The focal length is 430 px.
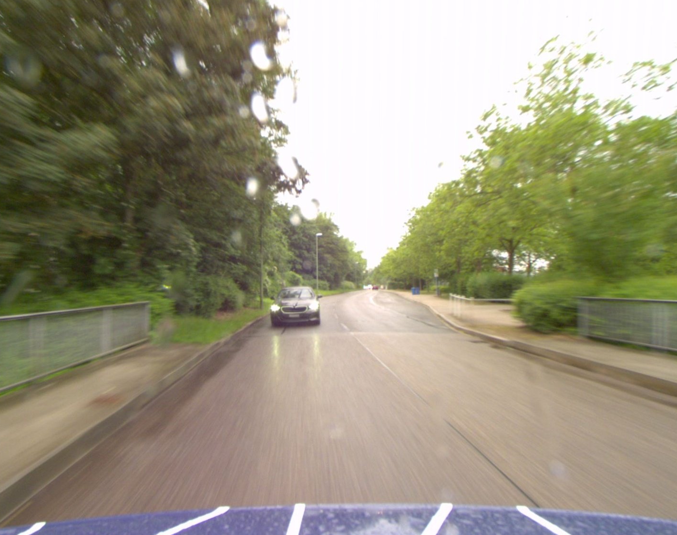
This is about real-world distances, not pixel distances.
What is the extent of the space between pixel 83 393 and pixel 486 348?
9965mm

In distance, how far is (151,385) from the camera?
20.6ft

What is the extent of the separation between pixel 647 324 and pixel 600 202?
2.73 meters

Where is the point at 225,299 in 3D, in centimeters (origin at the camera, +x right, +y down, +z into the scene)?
(-493, 134, 1806)

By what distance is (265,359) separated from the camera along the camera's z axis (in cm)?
961

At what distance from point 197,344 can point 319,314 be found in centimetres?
789

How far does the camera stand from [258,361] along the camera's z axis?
9289mm

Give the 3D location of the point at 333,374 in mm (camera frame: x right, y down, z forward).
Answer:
(-162, 2194, 8817)

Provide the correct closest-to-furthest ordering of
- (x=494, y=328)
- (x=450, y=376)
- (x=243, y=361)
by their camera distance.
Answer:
1. (x=450, y=376)
2. (x=243, y=361)
3. (x=494, y=328)

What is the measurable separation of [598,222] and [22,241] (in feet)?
38.5

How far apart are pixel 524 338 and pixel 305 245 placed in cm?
6379

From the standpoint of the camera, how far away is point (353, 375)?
8.71m

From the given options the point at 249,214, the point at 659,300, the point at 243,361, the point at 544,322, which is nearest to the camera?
the point at 243,361

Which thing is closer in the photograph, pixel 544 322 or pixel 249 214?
pixel 544 322

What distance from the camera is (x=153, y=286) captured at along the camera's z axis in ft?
38.4

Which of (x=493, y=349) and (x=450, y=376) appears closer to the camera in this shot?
(x=450, y=376)

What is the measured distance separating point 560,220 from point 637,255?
163 cm

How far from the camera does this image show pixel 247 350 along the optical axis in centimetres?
1096

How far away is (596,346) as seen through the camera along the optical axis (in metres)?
10.4

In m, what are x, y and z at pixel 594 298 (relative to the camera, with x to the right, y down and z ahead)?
(5.96, 0.75, 10.86)

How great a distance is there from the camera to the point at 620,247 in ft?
35.2

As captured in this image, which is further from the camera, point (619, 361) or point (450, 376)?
point (619, 361)

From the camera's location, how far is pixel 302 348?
1109 cm
